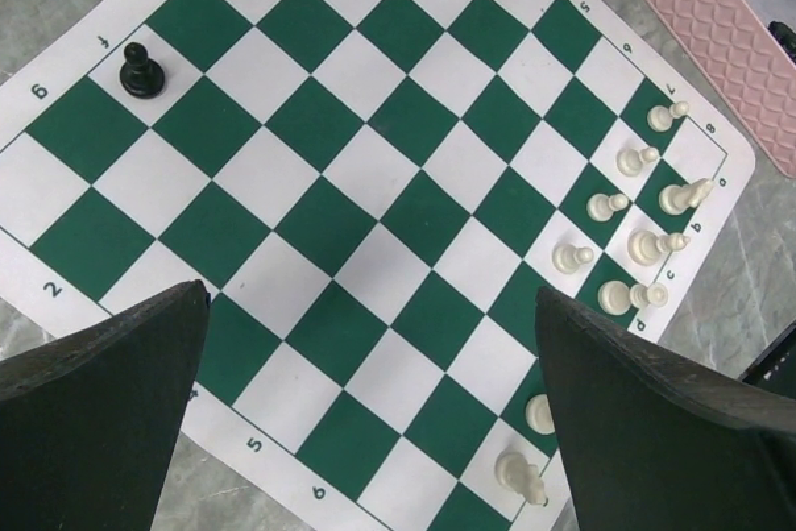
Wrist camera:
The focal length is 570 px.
Moving the black pawn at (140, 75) which way, right or left, would make it less off-centre in the picture?
=> right
Where would you grab the black pawn, its left or right side, to pull it out toward the nearest side edge of the image?
=> left
